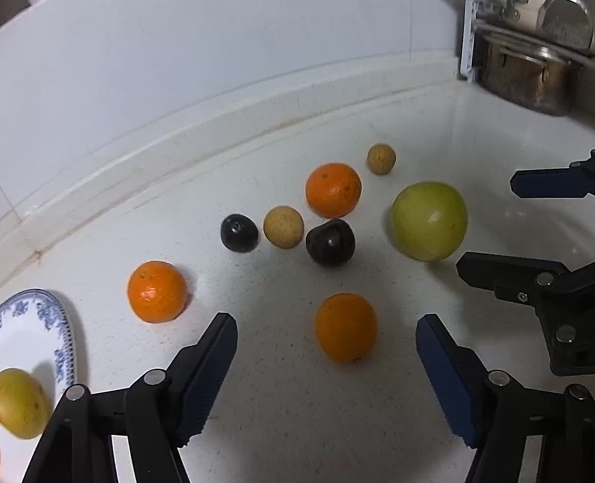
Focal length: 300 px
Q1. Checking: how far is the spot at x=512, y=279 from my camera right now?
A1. Around 9.9 centimetres.

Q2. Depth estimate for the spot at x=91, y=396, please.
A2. 6.9 centimetres from the camera.

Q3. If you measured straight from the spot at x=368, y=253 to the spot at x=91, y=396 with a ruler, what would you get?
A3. Straight line: 17.6 centimetres.

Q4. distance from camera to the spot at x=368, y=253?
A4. The camera is 19.8 centimetres from the spot at x=368, y=253.

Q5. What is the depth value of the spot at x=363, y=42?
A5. Its depth is about 34.6 centimetres.

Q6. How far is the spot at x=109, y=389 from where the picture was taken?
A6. It's roughly 14.8 centimetres from the lens.

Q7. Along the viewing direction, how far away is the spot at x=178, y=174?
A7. About 31.0 centimetres from the camera.

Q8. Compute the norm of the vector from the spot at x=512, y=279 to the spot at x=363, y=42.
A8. That's roughly 38.3 centimetres.

